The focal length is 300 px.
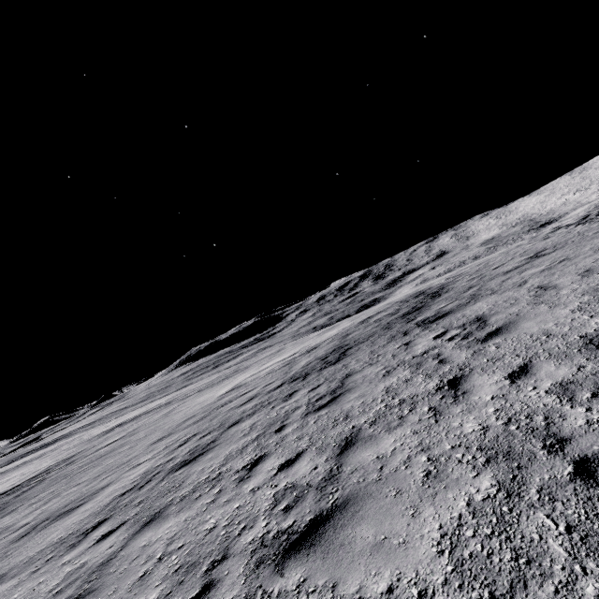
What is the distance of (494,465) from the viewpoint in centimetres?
320

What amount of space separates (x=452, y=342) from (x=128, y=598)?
7711mm

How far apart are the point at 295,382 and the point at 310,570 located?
865 cm

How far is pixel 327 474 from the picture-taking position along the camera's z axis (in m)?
4.46

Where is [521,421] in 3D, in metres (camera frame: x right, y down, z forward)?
(2.72, 1.49, 3.66)

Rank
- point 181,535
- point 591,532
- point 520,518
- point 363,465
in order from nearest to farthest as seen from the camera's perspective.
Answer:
point 591,532 < point 520,518 < point 363,465 < point 181,535

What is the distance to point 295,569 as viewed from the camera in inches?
121

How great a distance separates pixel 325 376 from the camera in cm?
1031

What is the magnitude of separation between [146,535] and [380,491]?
14.3 ft

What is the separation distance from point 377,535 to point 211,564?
2.20m

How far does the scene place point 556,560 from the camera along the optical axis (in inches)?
84.2

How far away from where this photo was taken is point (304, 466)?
500 cm

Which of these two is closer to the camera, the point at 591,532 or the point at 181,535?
the point at 591,532

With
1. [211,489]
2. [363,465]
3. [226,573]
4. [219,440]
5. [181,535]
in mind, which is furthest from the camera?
[219,440]

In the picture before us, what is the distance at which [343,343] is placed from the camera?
15242 millimetres

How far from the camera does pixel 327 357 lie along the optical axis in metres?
13.5

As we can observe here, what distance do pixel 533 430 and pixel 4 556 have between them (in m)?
12.1

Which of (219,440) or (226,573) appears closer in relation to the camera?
(226,573)

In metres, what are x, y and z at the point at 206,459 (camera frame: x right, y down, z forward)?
(-2.39, 4.10, 7.70)

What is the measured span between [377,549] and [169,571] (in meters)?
2.96

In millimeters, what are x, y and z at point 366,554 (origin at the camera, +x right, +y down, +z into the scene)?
(642, 2448, 2875)

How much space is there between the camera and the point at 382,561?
8.98 ft

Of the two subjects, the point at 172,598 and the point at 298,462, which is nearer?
the point at 172,598
